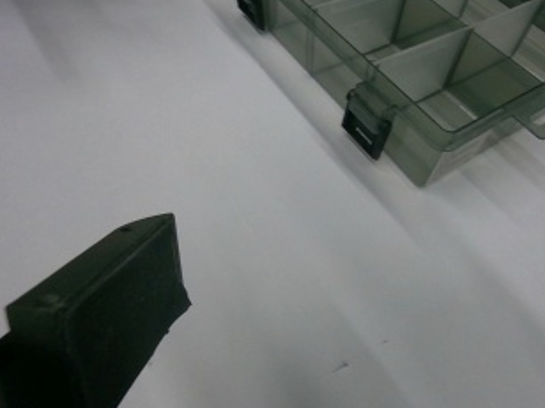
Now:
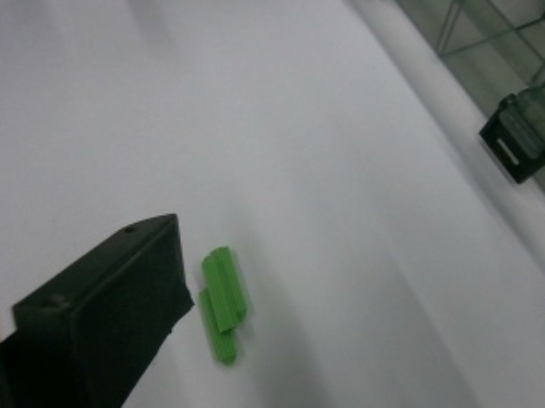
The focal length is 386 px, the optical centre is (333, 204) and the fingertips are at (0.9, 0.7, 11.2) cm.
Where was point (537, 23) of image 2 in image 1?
[387, 47]
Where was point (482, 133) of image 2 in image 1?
[343, 125]
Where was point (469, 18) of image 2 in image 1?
[320, 40]
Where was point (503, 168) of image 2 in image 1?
[362, 149]
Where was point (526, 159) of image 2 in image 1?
[374, 137]
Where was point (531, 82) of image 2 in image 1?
[365, 77]
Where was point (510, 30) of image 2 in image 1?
[346, 44]
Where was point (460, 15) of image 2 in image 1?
[315, 38]
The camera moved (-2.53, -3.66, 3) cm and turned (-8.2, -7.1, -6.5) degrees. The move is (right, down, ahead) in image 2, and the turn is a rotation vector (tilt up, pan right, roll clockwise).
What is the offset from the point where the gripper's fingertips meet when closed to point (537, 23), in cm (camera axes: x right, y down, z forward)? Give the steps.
Same point in image 1: (387, 47)
Lens distortion: small
With the camera's turn undone = (387, 47) rotated by (8.2, 7.1, 6.5) degrees = (466, -17)
Disparity in x = 466 − 537 = -71 px
Pixels from centre = 466 − 333 = 133 px
Depth = (focal length × move right − pixels from centre × move ahead) / disparity = (386 × (-2.53) − 133 × 3) / (-71) = (-976.58 − 399) / (-71) = -1375.58 / (-71) = 19.4 cm
Right of the camera = (x − centre x) × depth / focal length = (537 − 333) × 19.4 / 386 = 10.3 cm
Down from the camera = (y − centre y) × depth / focal length = (23 − 204) × 19.4 / 386 = -9.1 cm
Offset = (right, down, depth) − fingertips = (10.3, -9.1, 19.4) − (0.9, 0.7, 11.2) = (9.4, -9.8, 8.2) cm
Would closing now pinch that exact spot? no
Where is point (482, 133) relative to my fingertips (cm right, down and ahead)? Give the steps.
Same point in image 1: (343, 125)
Lens distortion: small
With the camera's turn undone = (343, 125) rotated by (8.2, 7.1, 6.5) degrees = (405, 68)
Disparity in x = 405 − 482 = -77 px
Pixels from centre = 405 − 333 = 72 px
Depth = (focal length × move right − pixels from centre × move ahead) / disparity = (386 × (-2.53) − 72 × 3) / (-77) = (-976.58 − 216) / (-77) = -1192.58 / (-77) = 15.5 cm
Right of the camera = (x − centre x) × depth / focal length = (482 − 333) × 15.5 / 386 = 6.0 cm
Down from the camera = (y − centre y) × depth / focal length = (133 − 204) × 15.5 / 386 = -2.9 cm
Offset = (right, down, depth) − fingertips = (6.0, -2.9, 15.5) − (0.9, 0.7, 11.2) = (5.1, -3.6, 4.3) cm
Would closing now pinch that exact spot? no
